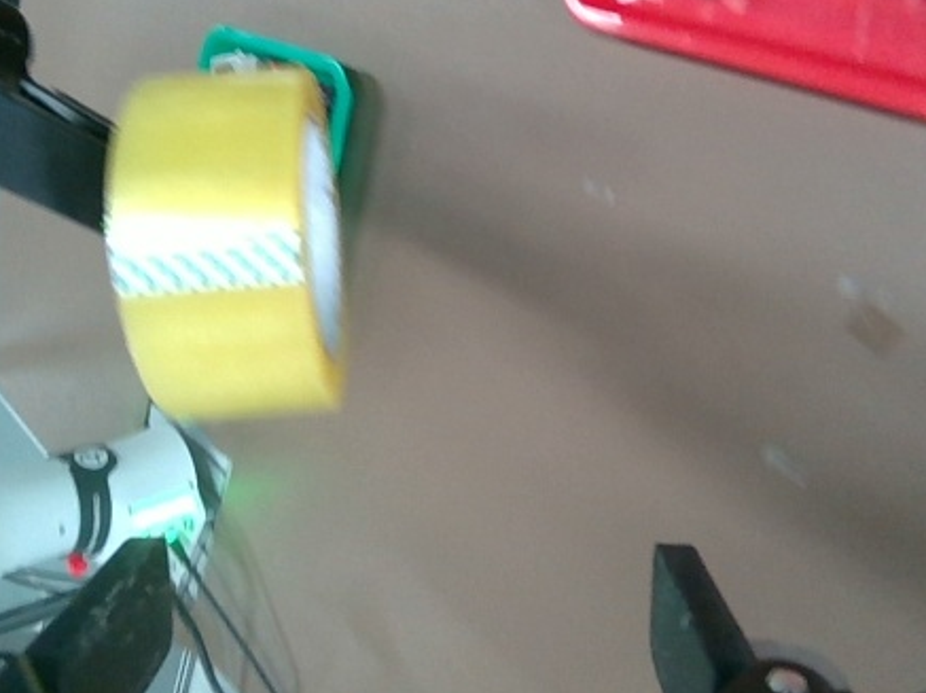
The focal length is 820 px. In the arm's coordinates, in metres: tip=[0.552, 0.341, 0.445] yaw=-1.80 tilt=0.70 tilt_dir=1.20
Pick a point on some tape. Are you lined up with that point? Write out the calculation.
Tape: pixel (221, 189)
Spot straight below the gripper: (916, 338)
Error right in the picture ≈ -0.114 m
Error up in the picture ≈ 0.080 m
Picture right, in the arm's axes = (cos(yaw), sin(yaw)) = (cos(-1.80), sin(-1.80)) = (-0.227, -0.974)
Picture up, in the arm's axes = (-sin(yaw), cos(yaw)) = (0.974, -0.227)
Move = error right * picture right + error up * picture up = -0.114 * (-0.227, -0.974) + 0.080 * (0.974, -0.227) = (0.104, 0.093) m
New position = tip + move = (0.552, 0.341) + (0.104, 0.093) = (0.656, 0.434) m
Length of the move = sqrt(0.104^2 + 0.093^2) = 0.140 m
Lined up (within 0.02 m)? 0.140 >= 0.02, so no
